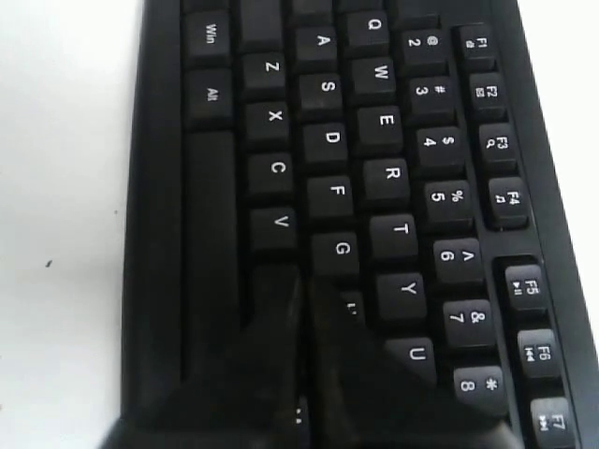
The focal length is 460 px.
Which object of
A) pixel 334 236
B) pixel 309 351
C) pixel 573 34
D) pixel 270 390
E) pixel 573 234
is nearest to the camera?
pixel 270 390

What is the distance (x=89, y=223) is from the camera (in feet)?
0.550

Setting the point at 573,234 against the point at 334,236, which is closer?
the point at 334,236

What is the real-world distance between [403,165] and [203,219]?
0.223 ft

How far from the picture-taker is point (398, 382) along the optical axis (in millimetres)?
68

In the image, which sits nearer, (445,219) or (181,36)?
(445,219)

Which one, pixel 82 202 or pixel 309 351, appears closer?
pixel 309 351

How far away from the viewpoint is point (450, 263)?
0.469 feet

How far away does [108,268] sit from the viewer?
0.536 feet

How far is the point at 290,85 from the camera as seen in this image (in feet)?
0.533

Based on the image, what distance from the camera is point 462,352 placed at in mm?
137

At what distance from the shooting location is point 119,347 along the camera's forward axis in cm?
15.6

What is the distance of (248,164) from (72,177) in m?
0.070

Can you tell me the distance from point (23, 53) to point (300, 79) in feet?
0.374

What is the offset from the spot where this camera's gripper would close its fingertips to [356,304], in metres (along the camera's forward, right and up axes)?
(0.020, 0.016, 0.004)

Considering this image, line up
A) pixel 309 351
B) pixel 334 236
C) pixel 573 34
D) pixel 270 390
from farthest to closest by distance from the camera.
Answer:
1. pixel 573 34
2. pixel 334 236
3. pixel 309 351
4. pixel 270 390

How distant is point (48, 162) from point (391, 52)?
0.133m

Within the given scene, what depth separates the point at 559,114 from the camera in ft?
0.592

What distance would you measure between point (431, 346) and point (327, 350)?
6.9 cm

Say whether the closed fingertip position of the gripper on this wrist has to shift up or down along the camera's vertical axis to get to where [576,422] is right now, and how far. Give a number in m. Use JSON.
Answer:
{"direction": "down", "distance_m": 0.028}

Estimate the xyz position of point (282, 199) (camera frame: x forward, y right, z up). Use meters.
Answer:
(0.151, -0.006, 0.002)

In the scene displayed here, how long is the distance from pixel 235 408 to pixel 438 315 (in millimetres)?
96

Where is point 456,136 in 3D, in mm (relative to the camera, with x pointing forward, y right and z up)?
(154, 52, 23)

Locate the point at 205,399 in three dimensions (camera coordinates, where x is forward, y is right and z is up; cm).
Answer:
(6.1, -1.2, -2.5)

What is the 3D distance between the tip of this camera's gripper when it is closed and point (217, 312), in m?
0.034

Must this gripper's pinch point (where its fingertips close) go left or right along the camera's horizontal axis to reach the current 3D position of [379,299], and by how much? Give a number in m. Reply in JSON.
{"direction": "right", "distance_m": 0.023}

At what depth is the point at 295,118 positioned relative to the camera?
0.159 m
